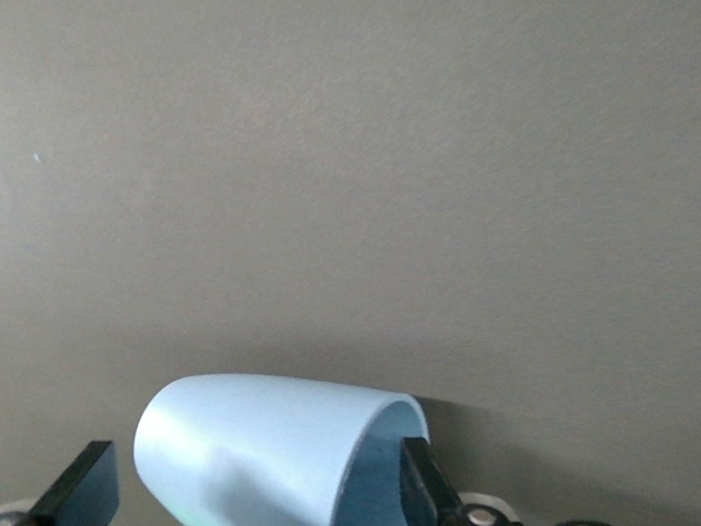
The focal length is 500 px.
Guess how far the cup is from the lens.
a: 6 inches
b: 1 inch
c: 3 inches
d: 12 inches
a
